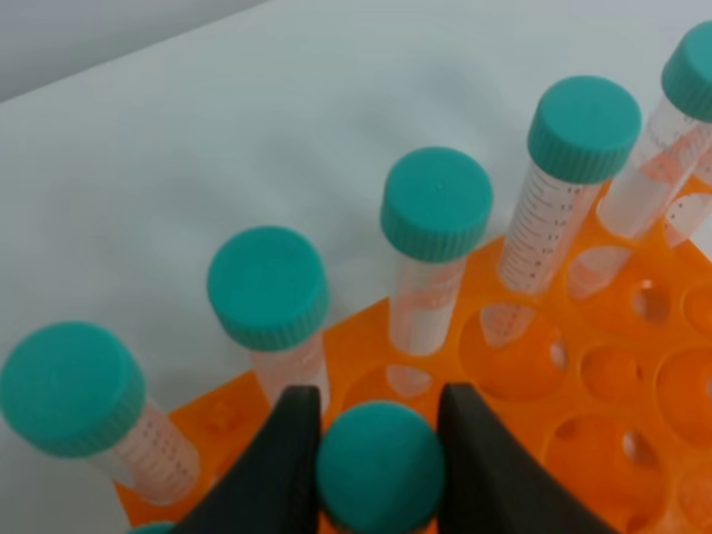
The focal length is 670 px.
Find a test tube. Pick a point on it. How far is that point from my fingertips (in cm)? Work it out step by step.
Where the fingertips would meet: pixel (380, 435), depth ≈ 12.4 cm
Test tube: pixel (72, 386), depth ≈ 11.0 cm
Forward = object depth − fingertip depth = 11.0 − 12.4 = -1.4 cm
Right of the fingertips ≈ -5.0 cm
Down from the fingertips ≈ -1.1 cm
Straight-line distance = √(forward² + right² + down²) = √((-1.4)² + (-5.0)² + (-1.1)²) = 5.3 cm
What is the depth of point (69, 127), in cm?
29.4
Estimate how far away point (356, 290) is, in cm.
26.0
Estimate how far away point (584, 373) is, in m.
0.183
